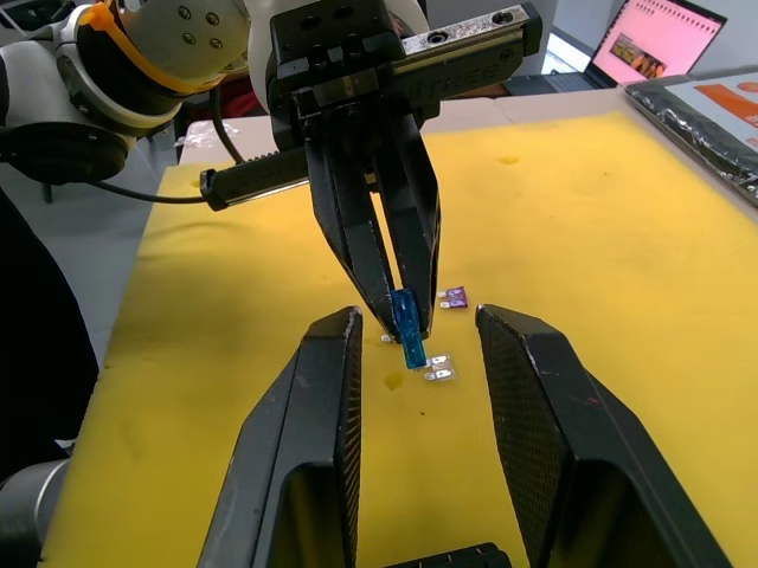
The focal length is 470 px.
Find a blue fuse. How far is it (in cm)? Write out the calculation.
Pixel: (404, 304)
Opposite edges: (400, 290), (418, 368)
Size in the image = √((418 - 400)² + (368 - 290)²) = 80 px
True size ≈ 1.9 cm
Distance = focal length × true size / size in the image = 470 × 1.9 / 80 = 11.2 cm
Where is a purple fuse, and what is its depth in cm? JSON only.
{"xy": [456, 301], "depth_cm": 32.7}
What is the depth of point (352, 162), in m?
0.143
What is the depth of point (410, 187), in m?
0.133
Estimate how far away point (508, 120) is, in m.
0.571
